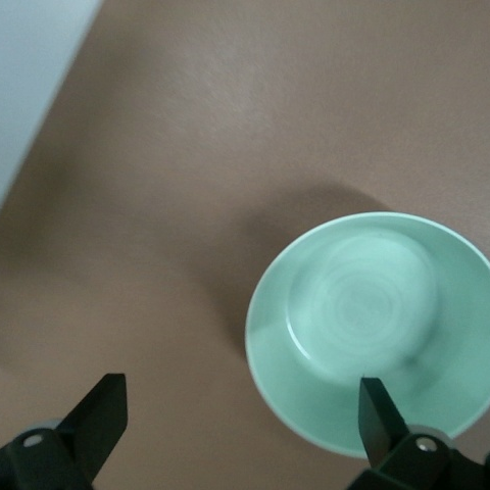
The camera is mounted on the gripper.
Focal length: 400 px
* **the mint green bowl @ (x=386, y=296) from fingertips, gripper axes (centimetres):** right by 8, then up by 3, then forward by 6
